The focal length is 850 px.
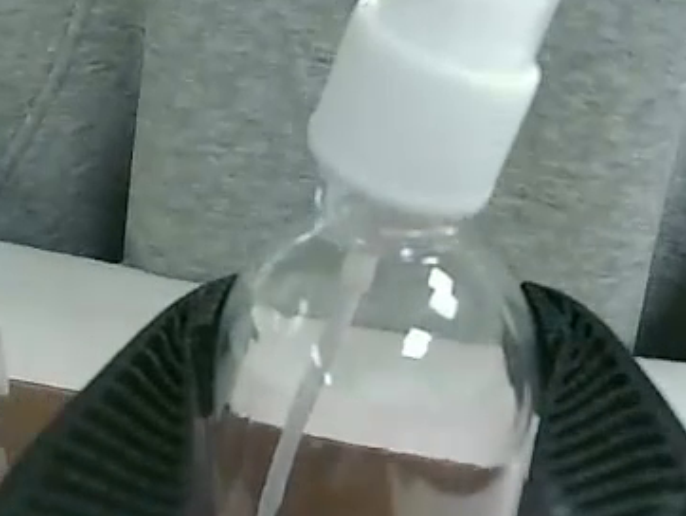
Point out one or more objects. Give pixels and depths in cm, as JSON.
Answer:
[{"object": "spray-topped bottle", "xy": [381, 389], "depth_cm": 11.0}]

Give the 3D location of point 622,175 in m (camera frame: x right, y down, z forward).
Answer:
(0.082, -0.024, 0.247)

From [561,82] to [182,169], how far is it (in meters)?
0.129

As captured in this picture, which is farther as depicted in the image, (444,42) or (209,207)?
(209,207)

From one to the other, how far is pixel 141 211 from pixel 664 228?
0.179 meters

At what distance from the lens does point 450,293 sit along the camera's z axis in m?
0.109

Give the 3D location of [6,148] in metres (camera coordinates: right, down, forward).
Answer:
(-0.130, -0.042, 0.335)

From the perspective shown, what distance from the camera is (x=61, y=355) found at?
28.5 cm

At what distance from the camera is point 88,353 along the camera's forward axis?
0.287 m

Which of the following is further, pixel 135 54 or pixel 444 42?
pixel 135 54

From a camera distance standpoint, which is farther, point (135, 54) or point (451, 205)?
point (135, 54)

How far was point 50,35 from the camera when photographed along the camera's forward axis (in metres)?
0.298

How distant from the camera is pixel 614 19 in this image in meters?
0.225

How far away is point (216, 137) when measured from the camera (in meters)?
0.277

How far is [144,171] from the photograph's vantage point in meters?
0.298

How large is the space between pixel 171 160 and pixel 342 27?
79mm

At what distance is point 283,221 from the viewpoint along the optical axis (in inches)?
11.22

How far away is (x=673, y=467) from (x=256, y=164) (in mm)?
204
